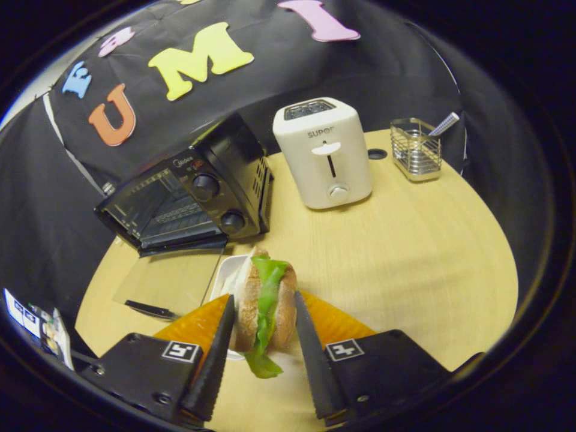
Quick one: depth of the black electric oven at (195, 195)?
Around 0.216 metres.
From the camera, how far is the surface at (369, 205)?
Around 0.298 metres.
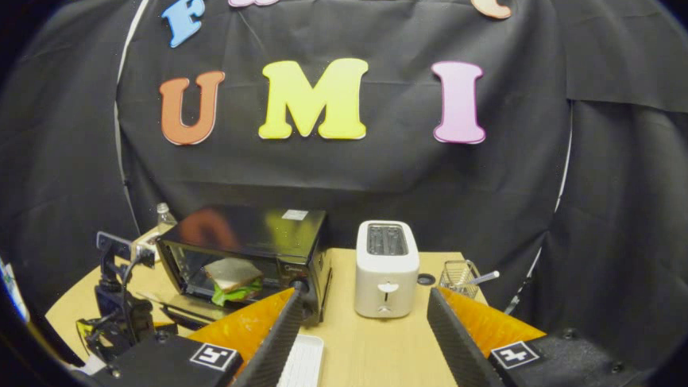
Quick one: depth of the surface at (511, 284)?
Around 0.821 metres.
From the camera, how far is the table at (383, 378)?
Around 0.318 metres.
